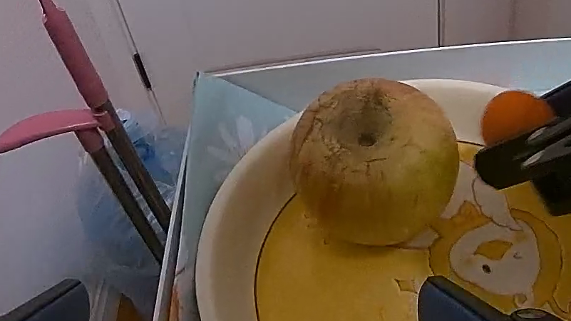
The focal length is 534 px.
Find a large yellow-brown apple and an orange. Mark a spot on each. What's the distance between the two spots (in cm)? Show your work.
Large yellow-brown apple: at (375, 162), depth ≈ 20.0 cm
Orange: at (517, 115), depth ≈ 19.4 cm
Gap across the image ≈ 6.2 cm
Depth gap = 20.0 − 19.4 = 0.6 cm
Distance = √(gap across the image² + depth gap²) = √(6.2² + 0.6²) = 6.2 cm
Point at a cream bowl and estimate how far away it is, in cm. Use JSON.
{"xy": [233, 198], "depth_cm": 23.9}
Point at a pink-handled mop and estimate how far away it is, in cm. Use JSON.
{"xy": [76, 69], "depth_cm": 40.7}
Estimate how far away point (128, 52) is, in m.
1.29
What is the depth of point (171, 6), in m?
1.20
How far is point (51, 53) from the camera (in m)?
1.01
